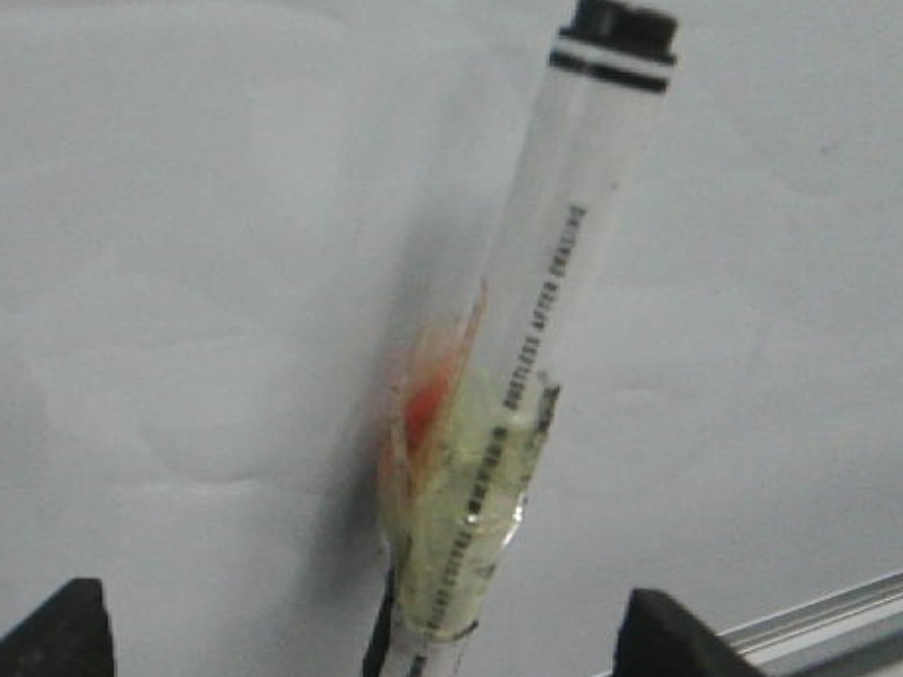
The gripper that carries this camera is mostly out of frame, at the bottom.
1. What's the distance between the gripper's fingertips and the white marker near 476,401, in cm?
3.8 cm
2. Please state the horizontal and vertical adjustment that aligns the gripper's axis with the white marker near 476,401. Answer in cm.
right: 1.6 cm, then up: 2.1 cm
